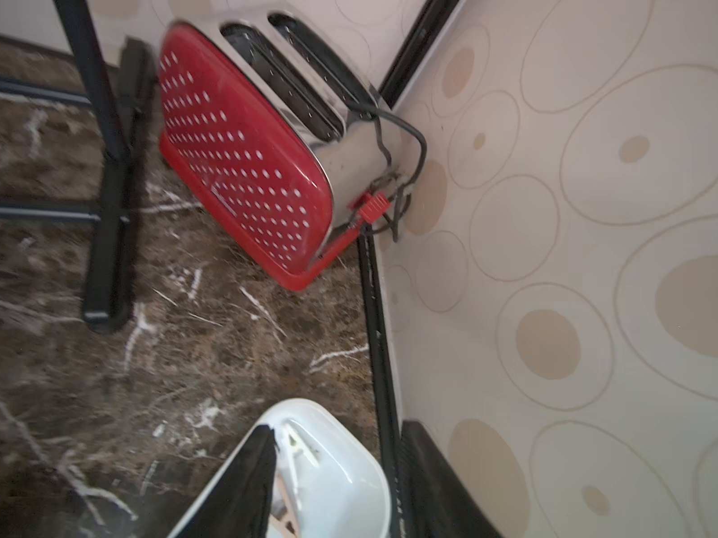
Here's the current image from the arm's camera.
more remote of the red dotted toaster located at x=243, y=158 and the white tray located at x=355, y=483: The white tray.
